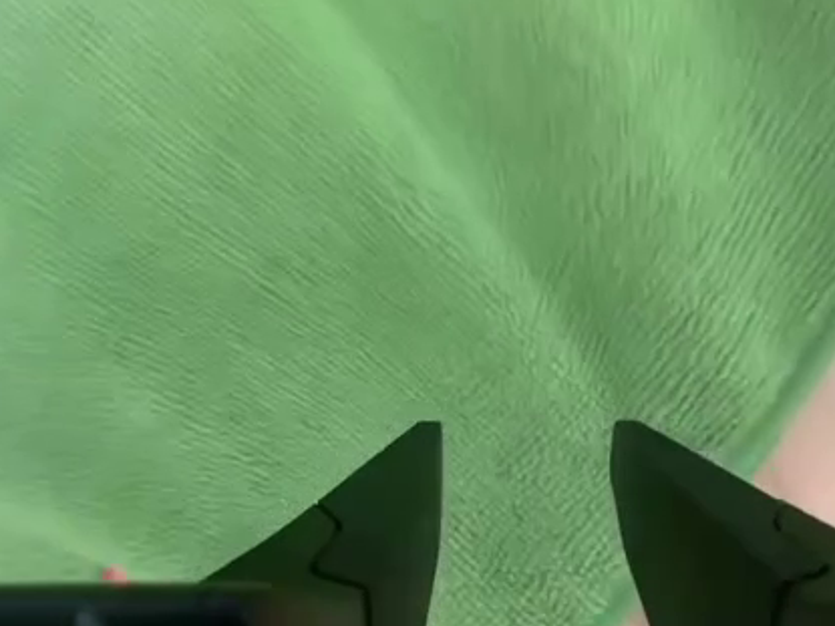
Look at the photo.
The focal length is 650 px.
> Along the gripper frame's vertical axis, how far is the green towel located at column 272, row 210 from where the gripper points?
up 3.2 cm
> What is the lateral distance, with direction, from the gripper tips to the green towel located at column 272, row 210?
left 5.3 cm
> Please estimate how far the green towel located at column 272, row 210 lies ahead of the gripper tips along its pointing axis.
approximately 4.1 cm
